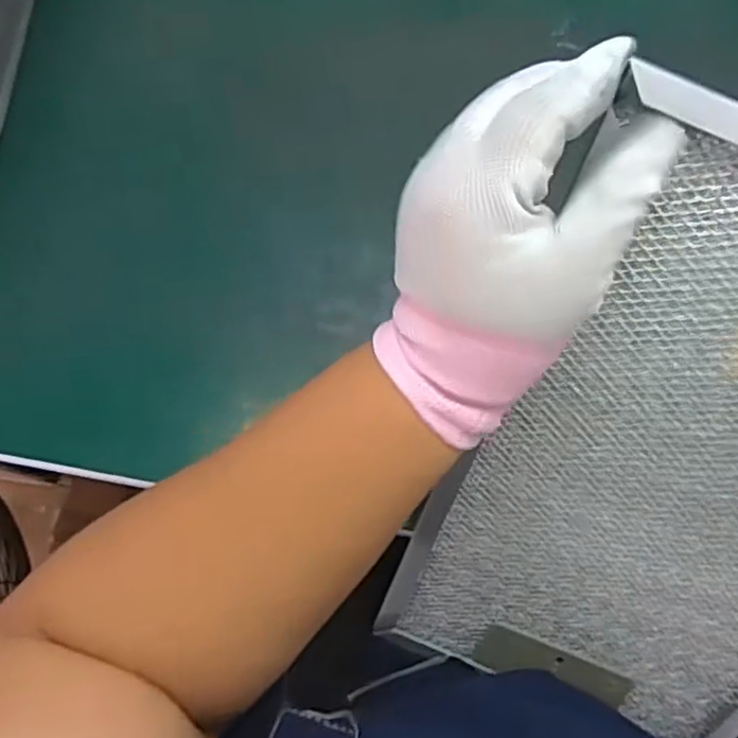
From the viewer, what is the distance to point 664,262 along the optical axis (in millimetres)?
270

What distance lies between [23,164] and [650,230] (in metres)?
0.41

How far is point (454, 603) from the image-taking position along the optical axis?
417 mm

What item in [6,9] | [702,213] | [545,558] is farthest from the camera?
[6,9]

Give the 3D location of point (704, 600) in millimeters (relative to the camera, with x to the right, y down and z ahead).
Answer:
(170, 116, 364)

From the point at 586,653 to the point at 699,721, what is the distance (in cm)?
7.5

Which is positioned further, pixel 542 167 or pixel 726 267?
pixel 726 267

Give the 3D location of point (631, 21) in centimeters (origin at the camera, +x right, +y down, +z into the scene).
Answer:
(19.3, -25.5, 50.0)

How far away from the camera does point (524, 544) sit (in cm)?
37.9

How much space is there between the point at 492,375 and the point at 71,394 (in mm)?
292

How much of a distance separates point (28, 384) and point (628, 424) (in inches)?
13.60

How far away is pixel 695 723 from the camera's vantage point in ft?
1.35

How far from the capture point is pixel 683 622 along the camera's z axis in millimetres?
376

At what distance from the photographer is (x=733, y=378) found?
28.9 cm

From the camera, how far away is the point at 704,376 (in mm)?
293

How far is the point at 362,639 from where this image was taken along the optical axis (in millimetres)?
441

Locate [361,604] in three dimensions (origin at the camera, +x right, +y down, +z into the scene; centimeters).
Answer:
(-0.4, 14.4, 45.0)

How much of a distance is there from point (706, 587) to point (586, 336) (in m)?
0.15

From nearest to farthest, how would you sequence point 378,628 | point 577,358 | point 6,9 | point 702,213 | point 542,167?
1. point 542,167
2. point 702,213
3. point 577,358
4. point 378,628
5. point 6,9

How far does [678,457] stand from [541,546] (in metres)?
0.09

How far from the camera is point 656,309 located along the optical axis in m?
0.28

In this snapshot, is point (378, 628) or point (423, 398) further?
point (378, 628)
